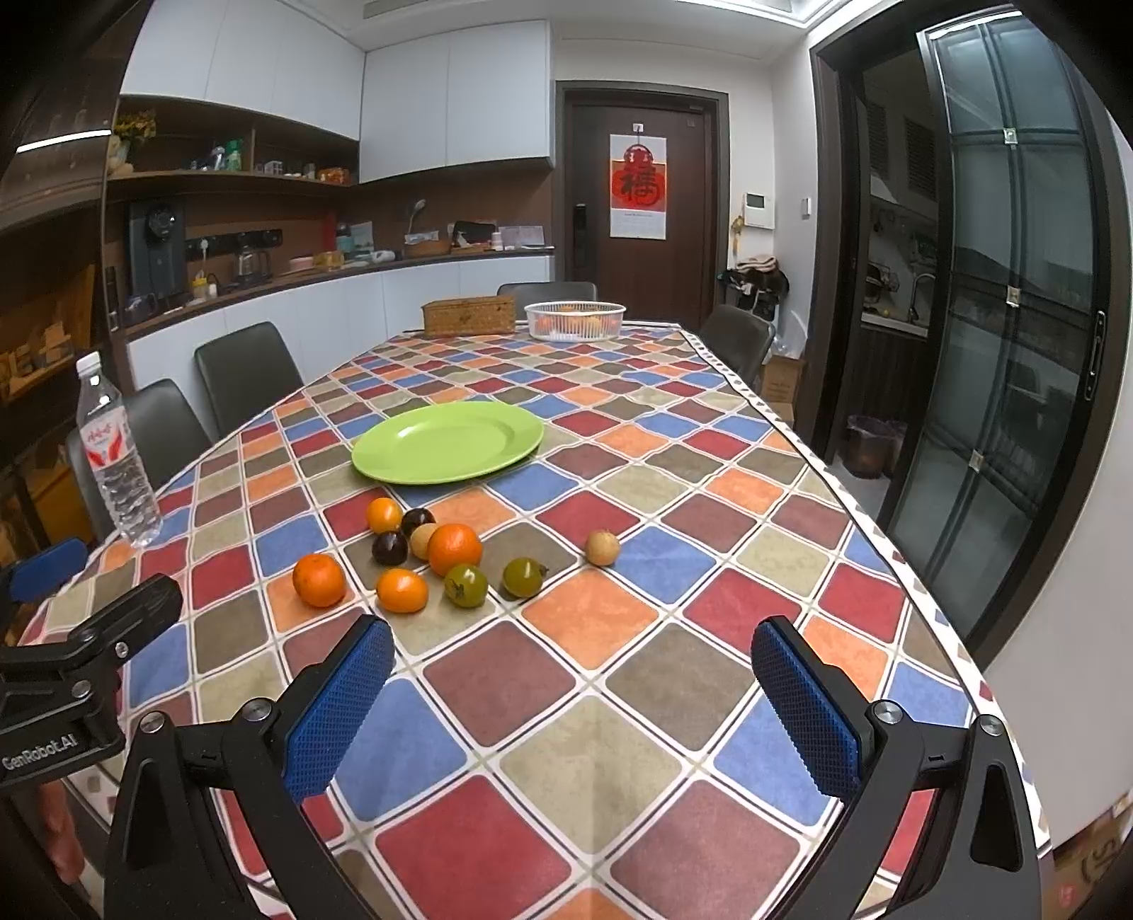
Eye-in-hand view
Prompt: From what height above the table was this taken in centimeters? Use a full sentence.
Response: The camera is 21.1 centimetres above the table.

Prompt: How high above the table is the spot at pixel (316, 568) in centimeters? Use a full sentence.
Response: Measured up from the table, the spot at pixel (316, 568) is at 3.1 centimetres.

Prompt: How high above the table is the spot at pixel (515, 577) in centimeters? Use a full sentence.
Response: The spot at pixel (515, 577) is 1.8 centimetres above the table.

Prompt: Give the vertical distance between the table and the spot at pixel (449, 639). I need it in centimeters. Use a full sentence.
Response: Measured up from the table, the spot at pixel (449, 639) is at 0.0 centimetres.

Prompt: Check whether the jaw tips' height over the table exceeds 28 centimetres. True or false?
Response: false

